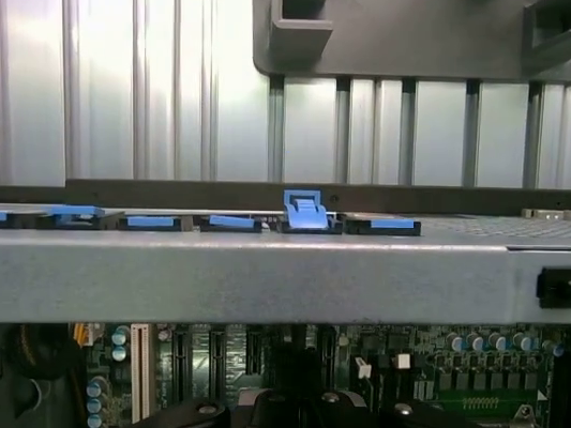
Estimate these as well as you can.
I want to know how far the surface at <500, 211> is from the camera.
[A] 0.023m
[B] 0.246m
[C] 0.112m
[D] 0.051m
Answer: B
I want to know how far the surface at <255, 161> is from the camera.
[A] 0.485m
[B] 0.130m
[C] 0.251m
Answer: C
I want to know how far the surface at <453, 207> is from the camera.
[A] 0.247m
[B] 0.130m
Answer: A
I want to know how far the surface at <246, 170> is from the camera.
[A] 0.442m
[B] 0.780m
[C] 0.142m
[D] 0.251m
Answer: D
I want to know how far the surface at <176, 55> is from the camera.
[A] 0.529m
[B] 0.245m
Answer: B
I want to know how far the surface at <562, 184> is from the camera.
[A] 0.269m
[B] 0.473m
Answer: A
